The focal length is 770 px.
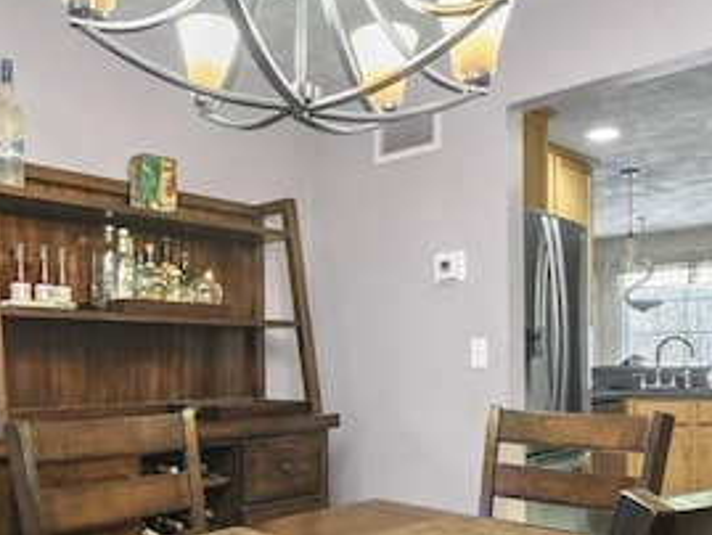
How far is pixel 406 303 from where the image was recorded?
10.6 feet

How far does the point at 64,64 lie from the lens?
114 inches

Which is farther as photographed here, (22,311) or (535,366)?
(535,366)

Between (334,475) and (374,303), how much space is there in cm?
80

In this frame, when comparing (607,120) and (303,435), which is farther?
(607,120)

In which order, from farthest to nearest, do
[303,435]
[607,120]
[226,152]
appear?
[607,120] → [226,152] → [303,435]

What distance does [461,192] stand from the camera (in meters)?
3.08

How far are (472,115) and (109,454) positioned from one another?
6.66 feet

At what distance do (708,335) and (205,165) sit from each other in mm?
6329

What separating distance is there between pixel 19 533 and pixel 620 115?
347 cm

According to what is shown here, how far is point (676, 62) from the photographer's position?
2603mm

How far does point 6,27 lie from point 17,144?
0.52 m

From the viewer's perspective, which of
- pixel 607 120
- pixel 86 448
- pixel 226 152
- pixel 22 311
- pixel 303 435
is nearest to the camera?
pixel 86 448

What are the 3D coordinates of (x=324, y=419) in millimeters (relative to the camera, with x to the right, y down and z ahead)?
(-124, 588, 2892)

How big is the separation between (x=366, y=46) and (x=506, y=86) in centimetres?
128

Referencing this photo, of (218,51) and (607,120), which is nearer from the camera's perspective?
(218,51)

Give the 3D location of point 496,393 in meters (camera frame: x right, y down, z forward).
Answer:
(0.52, 0.48, 2.88)

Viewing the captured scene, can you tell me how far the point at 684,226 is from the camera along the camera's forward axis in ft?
25.5

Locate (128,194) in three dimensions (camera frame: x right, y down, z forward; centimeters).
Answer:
(-83, -25, 284)

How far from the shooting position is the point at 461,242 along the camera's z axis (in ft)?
10.0

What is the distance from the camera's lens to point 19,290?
95.8 inches

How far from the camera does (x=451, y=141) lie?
3.14 m

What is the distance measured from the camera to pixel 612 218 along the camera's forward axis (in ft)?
23.8
